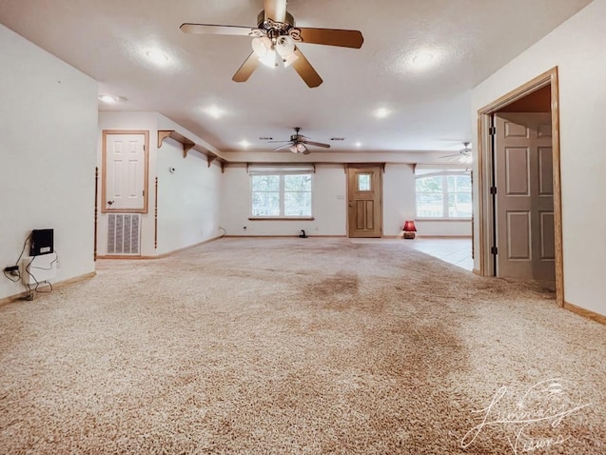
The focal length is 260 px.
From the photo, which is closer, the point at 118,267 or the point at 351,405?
the point at 351,405

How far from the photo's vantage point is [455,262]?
3824mm

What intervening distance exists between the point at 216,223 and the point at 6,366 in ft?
20.1

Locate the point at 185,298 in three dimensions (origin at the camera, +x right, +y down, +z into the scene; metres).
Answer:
(-0.99, 0.60, 2.16)

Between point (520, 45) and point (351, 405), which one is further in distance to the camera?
point (520, 45)

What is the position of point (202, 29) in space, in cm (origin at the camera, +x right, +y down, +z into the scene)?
(-70, -139, 178)

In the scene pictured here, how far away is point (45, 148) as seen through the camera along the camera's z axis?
2.47 m

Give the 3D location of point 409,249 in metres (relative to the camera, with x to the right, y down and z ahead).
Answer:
(2.13, 0.45, 5.11)

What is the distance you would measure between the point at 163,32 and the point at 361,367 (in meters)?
2.99

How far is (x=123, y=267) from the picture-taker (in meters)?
3.52

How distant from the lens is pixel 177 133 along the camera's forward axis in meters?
4.50

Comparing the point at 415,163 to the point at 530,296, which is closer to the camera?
the point at 530,296

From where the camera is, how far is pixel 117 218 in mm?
4177

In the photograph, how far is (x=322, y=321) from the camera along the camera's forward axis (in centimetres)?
168

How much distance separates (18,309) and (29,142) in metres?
1.49

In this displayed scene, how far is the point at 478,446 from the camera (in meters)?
0.77

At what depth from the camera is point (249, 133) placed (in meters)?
5.51

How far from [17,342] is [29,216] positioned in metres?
1.50

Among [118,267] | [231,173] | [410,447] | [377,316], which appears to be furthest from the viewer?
[231,173]

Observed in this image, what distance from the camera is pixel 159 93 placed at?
351 centimetres

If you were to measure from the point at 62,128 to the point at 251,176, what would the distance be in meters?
5.04

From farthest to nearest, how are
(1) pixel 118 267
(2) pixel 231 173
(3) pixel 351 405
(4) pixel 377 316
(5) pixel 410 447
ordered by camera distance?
(2) pixel 231 173, (1) pixel 118 267, (4) pixel 377 316, (3) pixel 351 405, (5) pixel 410 447

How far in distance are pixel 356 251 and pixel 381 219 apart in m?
2.95
